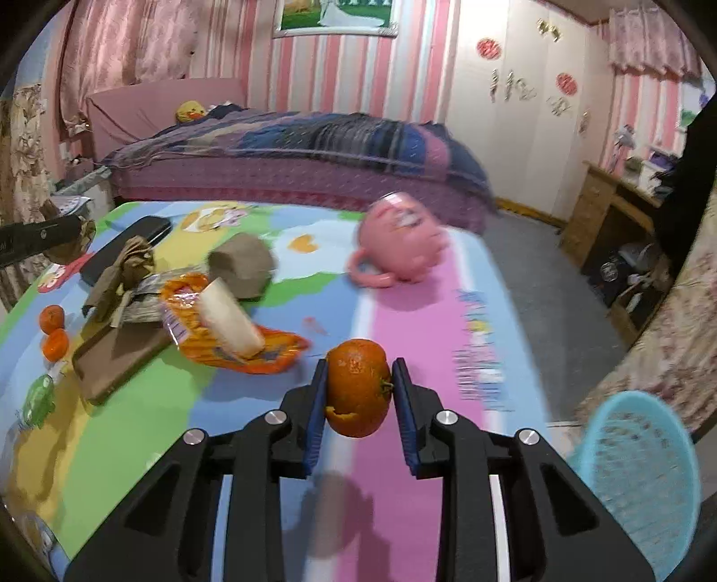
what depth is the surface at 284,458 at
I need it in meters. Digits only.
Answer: 0.062
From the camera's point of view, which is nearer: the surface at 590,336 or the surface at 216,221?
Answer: surface at 216,221
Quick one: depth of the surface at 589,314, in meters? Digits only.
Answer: 1.105
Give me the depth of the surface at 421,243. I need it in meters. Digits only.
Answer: 0.250
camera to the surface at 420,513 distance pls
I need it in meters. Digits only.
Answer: 0.119
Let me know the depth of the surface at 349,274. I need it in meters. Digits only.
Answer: 0.279
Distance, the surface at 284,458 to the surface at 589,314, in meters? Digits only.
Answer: 1.636
